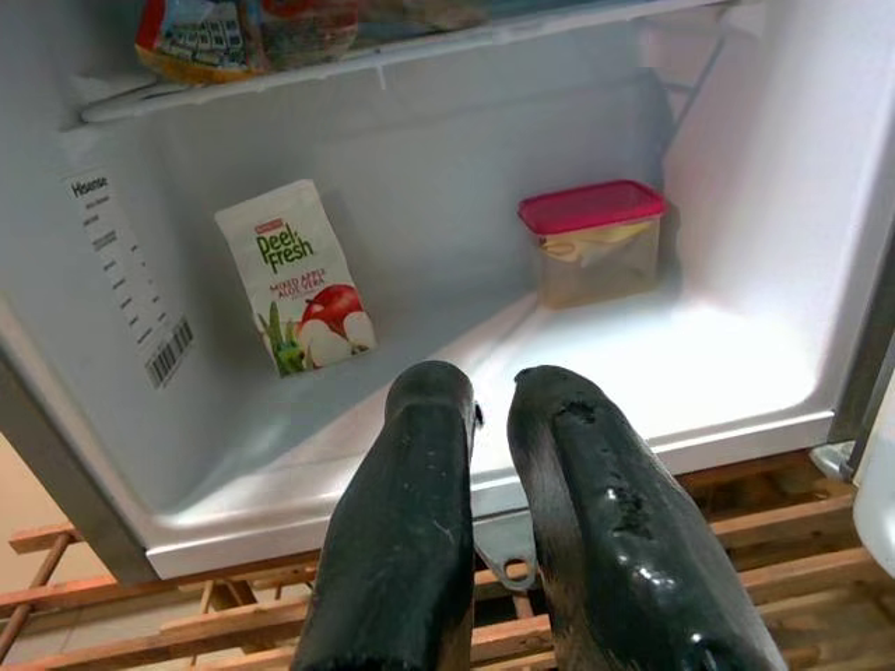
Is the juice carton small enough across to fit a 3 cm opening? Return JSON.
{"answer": false}
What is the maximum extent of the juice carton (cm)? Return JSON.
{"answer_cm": 12.4}
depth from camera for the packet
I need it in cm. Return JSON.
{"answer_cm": 30.9}
